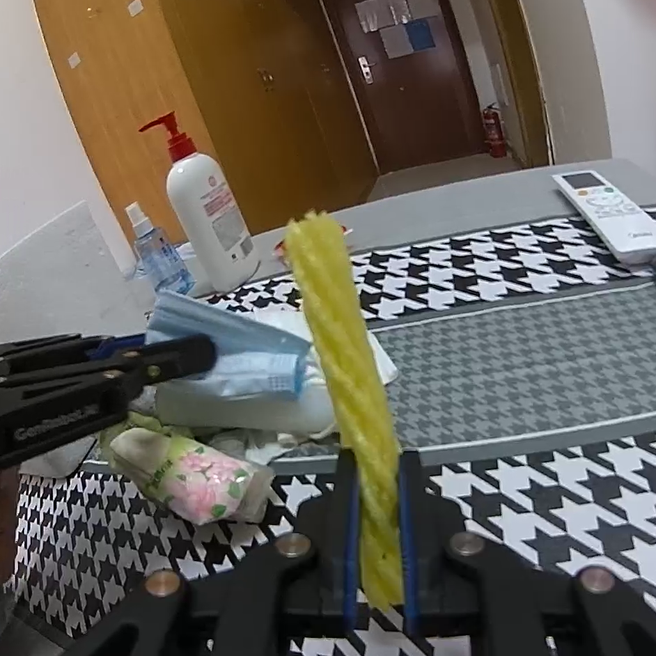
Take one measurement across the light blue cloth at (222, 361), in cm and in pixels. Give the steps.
Real size ≈ 4.2 cm
Edges: (211, 395), (239, 314)
Size in the image = √((239 − 211)² + (395 − 314)²) = 86 px
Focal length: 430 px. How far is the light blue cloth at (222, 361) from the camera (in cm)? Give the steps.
Distance = focal length × real size / size in the image = 430 × 4.2 / 86 = 21.0 cm
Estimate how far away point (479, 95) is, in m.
3.138
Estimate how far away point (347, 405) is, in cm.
10.3
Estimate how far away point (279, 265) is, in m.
0.436
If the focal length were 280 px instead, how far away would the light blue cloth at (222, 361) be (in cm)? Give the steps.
Distance = focal length × real size / size in the image = 280 × 4.2 / 86 = 13.7 cm
